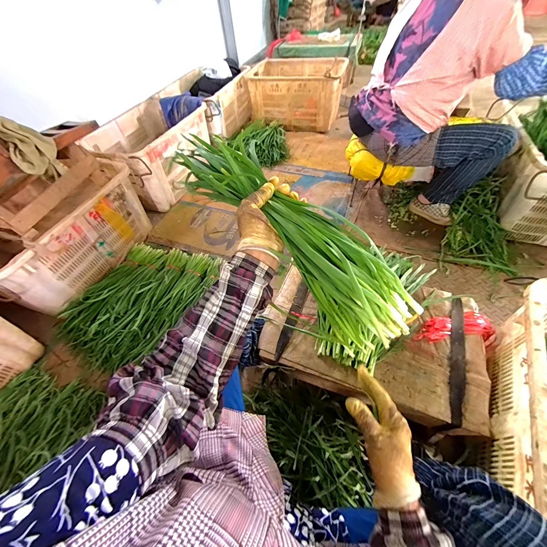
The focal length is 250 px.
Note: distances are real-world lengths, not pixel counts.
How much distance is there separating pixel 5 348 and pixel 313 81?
191.8 cm

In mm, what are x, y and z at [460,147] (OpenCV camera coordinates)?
(677, -455, 921)

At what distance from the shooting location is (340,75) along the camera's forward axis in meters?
1.568

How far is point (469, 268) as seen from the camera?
40.91 inches

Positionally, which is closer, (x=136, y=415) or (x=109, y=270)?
(x=136, y=415)

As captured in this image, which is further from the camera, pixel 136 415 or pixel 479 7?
pixel 479 7

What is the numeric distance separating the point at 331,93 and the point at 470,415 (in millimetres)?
1779

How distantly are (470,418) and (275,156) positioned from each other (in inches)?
60.97

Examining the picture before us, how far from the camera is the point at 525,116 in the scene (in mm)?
1070

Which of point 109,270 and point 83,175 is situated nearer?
point 83,175

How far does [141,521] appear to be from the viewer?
20.2 cm

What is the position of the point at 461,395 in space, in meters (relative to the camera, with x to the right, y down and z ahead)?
(0.404, 0.262, 0.548)

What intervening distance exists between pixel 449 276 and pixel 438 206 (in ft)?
1.133

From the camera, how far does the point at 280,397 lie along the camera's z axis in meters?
0.724

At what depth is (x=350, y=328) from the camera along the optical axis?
1.170 ft

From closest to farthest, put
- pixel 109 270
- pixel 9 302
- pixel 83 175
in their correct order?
pixel 9 302 < pixel 83 175 < pixel 109 270

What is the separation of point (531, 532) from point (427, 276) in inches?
20.68

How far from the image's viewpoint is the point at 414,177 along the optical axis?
113.5 centimetres

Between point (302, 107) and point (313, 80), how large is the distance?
17.2 centimetres

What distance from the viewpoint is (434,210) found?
3.836ft

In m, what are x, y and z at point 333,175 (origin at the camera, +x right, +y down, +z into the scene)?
(0.352, -0.572, 1.491)

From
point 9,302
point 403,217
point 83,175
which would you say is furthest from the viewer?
point 403,217

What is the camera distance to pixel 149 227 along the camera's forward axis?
1.307 metres
